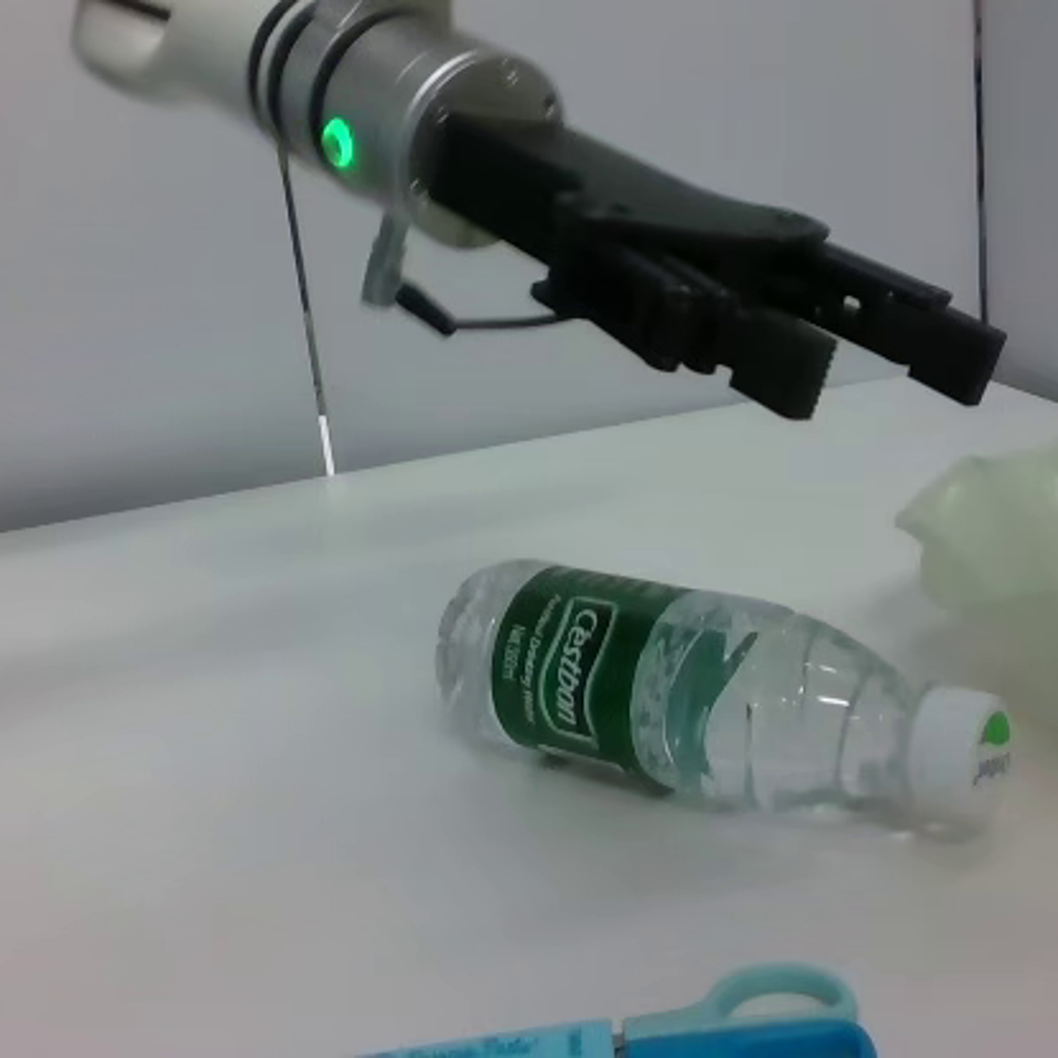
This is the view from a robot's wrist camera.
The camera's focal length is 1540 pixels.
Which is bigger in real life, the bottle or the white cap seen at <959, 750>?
the bottle
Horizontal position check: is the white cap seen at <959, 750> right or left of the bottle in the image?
right
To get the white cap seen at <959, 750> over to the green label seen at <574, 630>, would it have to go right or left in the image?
left
